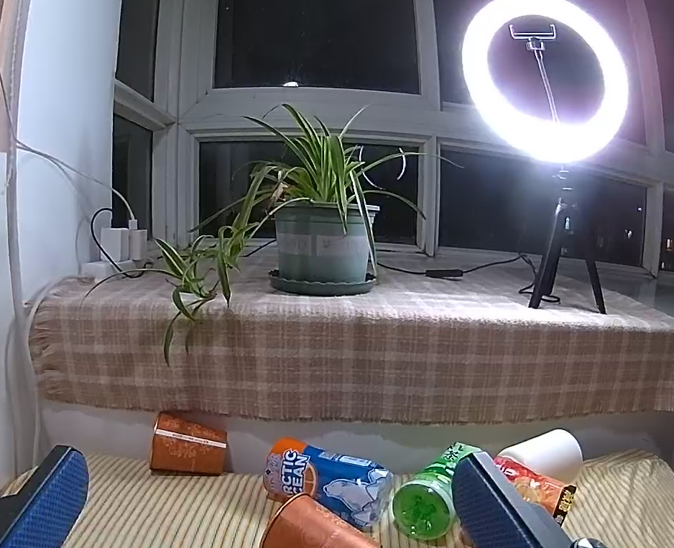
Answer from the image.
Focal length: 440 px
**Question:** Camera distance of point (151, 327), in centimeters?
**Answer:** 45.4 centimeters.

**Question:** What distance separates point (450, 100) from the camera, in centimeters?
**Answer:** 116.7 centimeters.

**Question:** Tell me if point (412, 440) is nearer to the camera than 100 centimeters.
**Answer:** Yes.

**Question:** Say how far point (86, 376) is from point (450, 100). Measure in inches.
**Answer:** 44.5 inches.

